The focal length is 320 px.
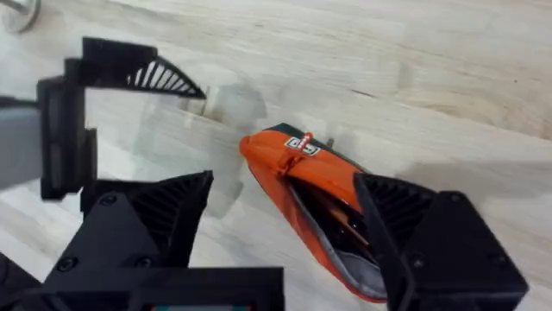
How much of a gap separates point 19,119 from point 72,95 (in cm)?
3.7

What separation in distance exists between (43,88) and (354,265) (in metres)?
0.291

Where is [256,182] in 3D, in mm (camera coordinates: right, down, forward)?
(-31, 42, 419)

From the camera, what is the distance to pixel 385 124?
1.211 ft

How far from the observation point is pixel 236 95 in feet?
1.448

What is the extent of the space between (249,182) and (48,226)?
1.273ft

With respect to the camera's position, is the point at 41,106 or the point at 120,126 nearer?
the point at 41,106

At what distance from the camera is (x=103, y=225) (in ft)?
0.419

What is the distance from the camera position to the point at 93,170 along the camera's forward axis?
0.300 meters

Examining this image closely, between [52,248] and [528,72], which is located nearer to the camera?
[528,72]

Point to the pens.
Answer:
(348,224)

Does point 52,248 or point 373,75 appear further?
point 52,248

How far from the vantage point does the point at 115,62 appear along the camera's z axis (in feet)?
0.823

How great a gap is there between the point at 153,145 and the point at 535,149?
48.0cm

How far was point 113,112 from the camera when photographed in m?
0.517

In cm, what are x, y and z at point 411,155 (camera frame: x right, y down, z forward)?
(14.9, 0.5, 35.7)

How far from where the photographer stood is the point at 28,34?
2.011 ft

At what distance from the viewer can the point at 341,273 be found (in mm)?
290
